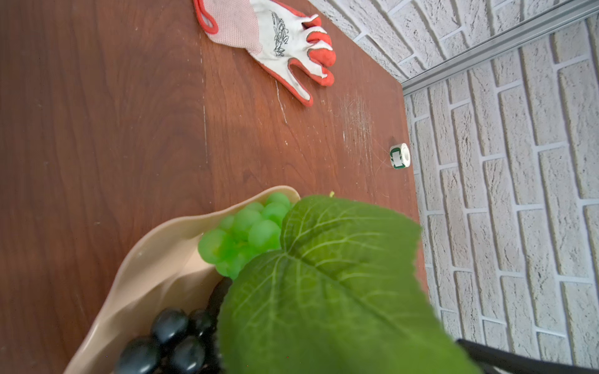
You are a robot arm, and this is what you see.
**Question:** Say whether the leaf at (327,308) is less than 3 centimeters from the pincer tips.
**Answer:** nope

